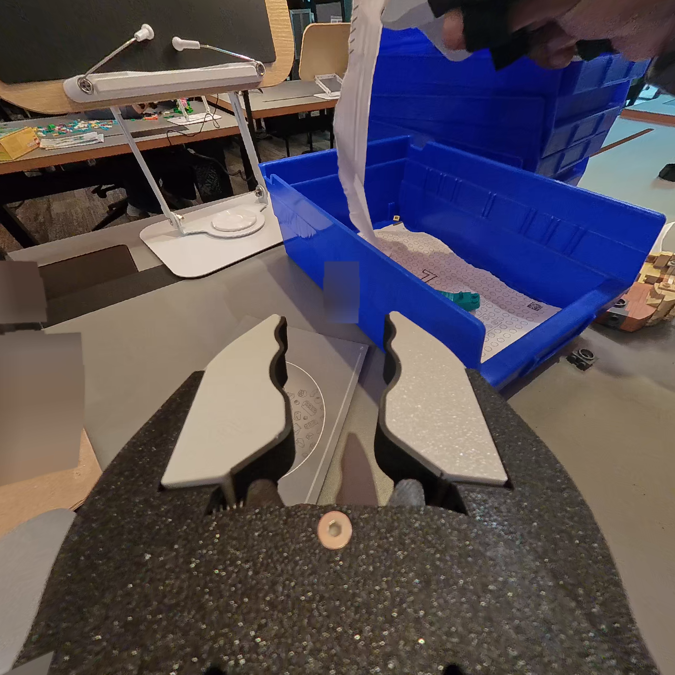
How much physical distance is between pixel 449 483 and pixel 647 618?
0.188m

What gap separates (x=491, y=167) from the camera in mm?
298

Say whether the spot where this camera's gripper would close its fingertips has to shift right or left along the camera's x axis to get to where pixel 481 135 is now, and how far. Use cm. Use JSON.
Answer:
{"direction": "right", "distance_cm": 16.5}

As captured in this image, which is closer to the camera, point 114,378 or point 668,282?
point 114,378

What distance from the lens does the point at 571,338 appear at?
0.225 m

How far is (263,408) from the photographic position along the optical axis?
0.257ft

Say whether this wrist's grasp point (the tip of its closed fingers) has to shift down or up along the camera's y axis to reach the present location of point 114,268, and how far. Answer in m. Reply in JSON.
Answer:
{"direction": "up", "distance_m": 0.075}

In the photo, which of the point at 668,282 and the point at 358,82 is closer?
the point at 358,82

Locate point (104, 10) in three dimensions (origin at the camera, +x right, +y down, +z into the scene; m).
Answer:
(-0.216, -0.304, 0.263)

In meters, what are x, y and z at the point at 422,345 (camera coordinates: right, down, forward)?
(0.031, 0.003, 0.103)

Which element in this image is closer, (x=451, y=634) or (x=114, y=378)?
(x=451, y=634)

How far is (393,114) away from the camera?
1.294 ft

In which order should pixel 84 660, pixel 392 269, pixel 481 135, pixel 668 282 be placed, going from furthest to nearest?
pixel 481 135
pixel 668 282
pixel 392 269
pixel 84 660

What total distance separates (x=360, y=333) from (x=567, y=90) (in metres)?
0.291

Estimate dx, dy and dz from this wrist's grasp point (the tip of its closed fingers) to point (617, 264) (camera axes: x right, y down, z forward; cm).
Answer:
(23.7, -5.2, 9.5)

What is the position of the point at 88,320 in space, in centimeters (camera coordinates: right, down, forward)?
(-24.9, -1.7, 28.3)

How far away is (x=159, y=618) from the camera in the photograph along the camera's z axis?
4.0 centimetres

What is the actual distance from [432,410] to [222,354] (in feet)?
0.233

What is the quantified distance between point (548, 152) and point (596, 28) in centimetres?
15.4

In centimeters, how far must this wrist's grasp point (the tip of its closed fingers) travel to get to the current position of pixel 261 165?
23.4

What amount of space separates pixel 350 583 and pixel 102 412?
0.252 m

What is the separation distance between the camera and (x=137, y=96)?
294mm

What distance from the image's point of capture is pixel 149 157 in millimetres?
1318

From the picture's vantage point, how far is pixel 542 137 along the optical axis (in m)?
0.285

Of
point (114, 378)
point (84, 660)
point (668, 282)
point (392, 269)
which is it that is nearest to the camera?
point (84, 660)

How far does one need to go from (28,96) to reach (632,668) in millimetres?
466

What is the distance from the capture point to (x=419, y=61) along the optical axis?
13.22 inches
